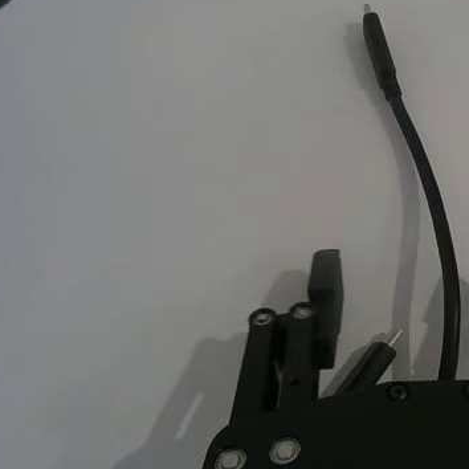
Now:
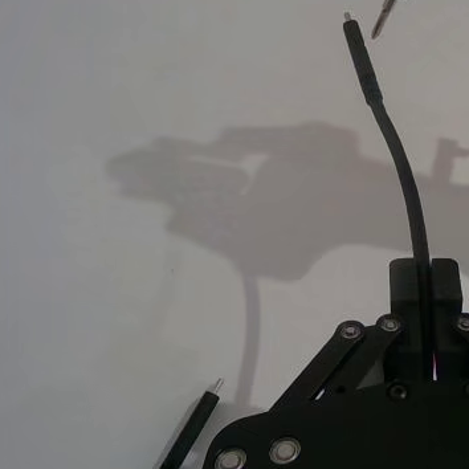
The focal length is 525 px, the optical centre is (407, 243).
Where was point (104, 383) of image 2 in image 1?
[247, 307]
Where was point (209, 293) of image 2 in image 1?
[383, 215]
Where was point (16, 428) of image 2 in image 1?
[141, 344]
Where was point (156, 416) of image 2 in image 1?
hidden
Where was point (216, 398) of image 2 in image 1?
[386, 354]
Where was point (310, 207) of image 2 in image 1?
out of view
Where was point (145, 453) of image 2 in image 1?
hidden
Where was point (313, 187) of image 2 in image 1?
out of view
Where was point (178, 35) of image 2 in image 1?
out of view
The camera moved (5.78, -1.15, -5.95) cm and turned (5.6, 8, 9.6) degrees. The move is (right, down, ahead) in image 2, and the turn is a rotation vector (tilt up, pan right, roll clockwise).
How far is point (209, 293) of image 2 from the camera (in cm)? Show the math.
In image 1: (383, 215)
Lens distortion: small
Corrected for the turn = (383, 215) rotated by (-5.6, -8, -9.6) degrees = (309, 277)
Shift in x = 309 - 209 = 100 px
Pixels from centre = 309 - 407 = -98 px
Depth = (focal length * move right - pixels from centre * move ahead) / shift = (525 * 5.78 - (-98) * (-5.95)) / 100 = (3034.5 - 583.1) / 100 = 2451.4 / 100 = 24.5 cm
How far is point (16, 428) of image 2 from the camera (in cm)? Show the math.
In image 1: (141, 344)
Lens distortion: too large to triangulate
Depth by eye: about 20.2 cm
